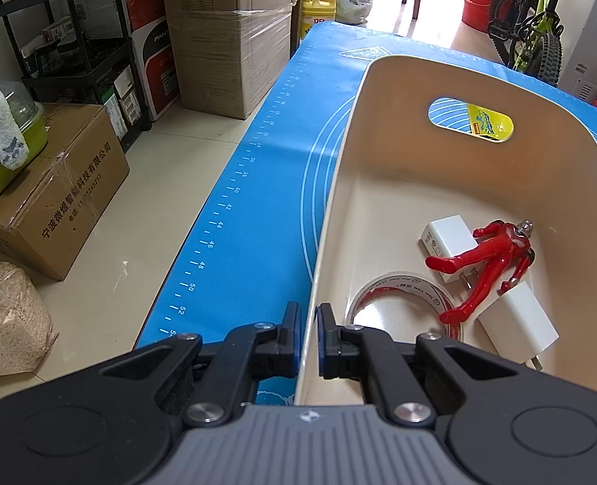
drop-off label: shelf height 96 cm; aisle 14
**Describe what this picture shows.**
A black gripper is at the edge of a cream plastic bin holding a red toy figure, a roll of tape and two white blocks, with boxes on the floor nearby.

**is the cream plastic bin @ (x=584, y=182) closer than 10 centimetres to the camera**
No

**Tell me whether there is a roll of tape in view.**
Yes, there is a roll of tape in view.

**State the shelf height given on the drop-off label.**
The shelf height is 96 cm.

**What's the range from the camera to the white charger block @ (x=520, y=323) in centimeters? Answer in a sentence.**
It's 19.9 centimetres away.

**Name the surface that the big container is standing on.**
It is standing on a blue mat with white markings.

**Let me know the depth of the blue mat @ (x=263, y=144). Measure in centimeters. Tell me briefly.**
Roughly 34.5 centimetres.

